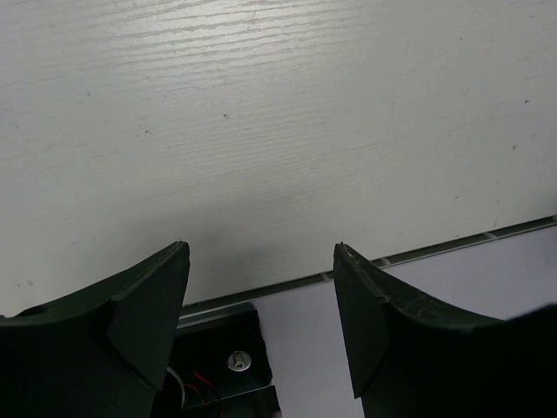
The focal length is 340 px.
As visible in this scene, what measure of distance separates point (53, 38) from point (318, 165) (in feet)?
0.62

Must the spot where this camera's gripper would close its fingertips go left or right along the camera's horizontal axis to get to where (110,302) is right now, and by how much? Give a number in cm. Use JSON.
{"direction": "left", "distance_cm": 3.3}

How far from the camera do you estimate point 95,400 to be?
7.6 cm

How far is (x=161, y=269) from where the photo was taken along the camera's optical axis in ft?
0.37

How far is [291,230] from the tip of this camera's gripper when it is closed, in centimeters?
11.5

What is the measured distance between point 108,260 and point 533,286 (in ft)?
1.19

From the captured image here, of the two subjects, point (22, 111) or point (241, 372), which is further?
point (241, 372)

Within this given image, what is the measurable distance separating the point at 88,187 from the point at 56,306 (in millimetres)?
177

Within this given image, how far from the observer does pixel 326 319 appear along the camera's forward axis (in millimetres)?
286

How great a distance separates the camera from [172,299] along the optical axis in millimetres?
126

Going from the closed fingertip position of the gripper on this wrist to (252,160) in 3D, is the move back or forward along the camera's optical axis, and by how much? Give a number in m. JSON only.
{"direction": "forward", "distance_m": 0.094}

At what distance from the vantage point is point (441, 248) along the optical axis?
0.937 feet

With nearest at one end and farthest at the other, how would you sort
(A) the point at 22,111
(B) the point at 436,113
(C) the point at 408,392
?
(C) the point at 408,392 < (A) the point at 22,111 < (B) the point at 436,113

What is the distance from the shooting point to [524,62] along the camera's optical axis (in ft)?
0.83

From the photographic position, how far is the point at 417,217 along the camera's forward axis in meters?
0.27

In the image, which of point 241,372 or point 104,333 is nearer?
point 104,333

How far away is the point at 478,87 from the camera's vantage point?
9.92 inches

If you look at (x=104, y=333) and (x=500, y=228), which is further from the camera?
(x=500, y=228)

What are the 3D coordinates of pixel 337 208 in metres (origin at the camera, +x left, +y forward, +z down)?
(-0.050, 0.263, -0.003)

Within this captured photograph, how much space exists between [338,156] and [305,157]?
2.6cm

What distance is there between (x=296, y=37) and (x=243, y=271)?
17.1cm

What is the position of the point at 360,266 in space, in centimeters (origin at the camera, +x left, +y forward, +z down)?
(-2.9, 11.1, 1.8)

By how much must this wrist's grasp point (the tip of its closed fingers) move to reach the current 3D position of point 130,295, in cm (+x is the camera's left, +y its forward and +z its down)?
(3.2, -6.0, 0.5)

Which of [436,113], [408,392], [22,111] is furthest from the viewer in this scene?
[436,113]

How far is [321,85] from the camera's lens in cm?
23.6

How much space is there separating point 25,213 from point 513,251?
386 millimetres

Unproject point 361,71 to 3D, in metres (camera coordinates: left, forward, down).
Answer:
(-0.063, 0.238, -0.098)
